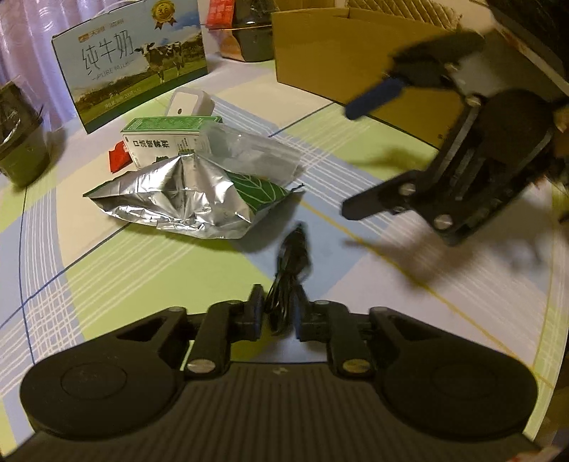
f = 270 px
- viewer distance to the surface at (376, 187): 0.14 metres
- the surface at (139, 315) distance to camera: 0.17 metres
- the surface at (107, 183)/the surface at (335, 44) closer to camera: the surface at (107, 183)
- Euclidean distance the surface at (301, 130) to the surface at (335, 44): 0.13 metres
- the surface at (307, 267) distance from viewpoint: 0.19 metres
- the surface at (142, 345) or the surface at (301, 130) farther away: the surface at (301, 130)
